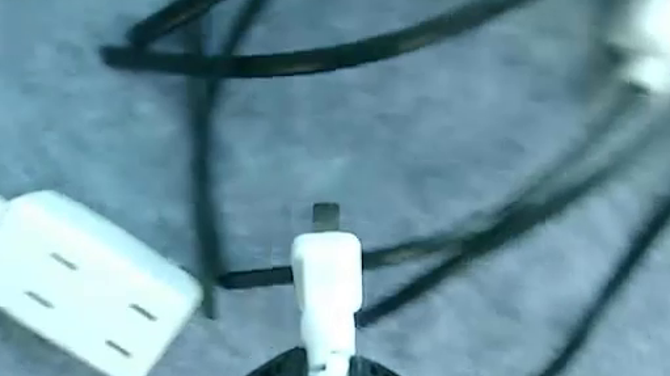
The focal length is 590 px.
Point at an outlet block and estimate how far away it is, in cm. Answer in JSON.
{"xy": [83, 284], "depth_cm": 14.6}
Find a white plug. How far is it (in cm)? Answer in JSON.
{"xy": [327, 291], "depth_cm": 12.9}
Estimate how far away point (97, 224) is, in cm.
15.4
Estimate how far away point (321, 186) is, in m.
0.16
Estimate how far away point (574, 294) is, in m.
0.17
